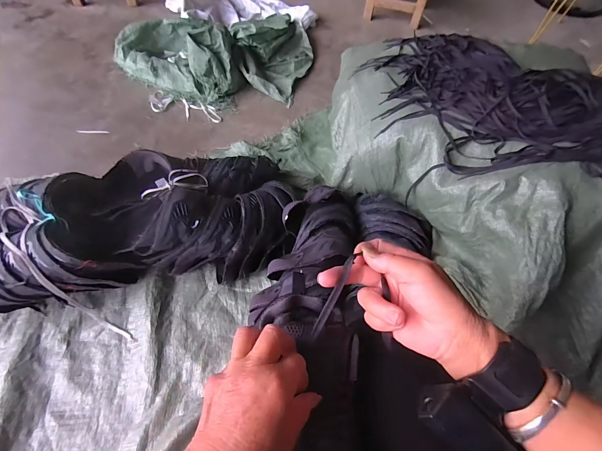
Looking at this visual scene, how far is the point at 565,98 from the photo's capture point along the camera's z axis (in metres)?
0.66

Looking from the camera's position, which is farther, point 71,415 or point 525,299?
point 71,415

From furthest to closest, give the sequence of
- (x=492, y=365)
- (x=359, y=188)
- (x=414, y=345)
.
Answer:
(x=359, y=188)
(x=414, y=345)
(x=492, y=365)

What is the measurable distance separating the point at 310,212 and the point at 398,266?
53.2 centimetres

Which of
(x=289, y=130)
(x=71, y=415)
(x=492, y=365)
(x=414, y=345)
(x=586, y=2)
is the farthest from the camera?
(x=586, y=2)

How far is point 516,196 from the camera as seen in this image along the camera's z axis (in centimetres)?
64.8

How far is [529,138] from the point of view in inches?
26.73

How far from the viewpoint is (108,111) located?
1188mm

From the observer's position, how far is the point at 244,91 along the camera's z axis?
1.31m

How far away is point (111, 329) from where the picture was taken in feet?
2.45

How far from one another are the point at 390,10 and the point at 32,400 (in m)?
2.06

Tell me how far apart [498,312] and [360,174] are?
1.506 ft

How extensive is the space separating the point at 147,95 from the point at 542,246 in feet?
4.45

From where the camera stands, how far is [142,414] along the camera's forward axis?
2.175 ft

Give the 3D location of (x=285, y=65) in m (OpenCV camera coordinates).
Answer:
(-0.066, -0.692, 1.386)

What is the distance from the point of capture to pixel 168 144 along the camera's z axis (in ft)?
3.65

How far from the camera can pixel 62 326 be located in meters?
0.74

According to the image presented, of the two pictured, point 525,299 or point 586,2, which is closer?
point 525,299

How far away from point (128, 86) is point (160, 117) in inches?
10.25

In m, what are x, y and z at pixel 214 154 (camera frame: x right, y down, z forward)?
(-0.297, -0.244, 1.093)

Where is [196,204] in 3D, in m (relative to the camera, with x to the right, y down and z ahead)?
(-0.227, -0.045, 0.689)

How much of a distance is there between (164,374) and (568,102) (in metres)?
1.03
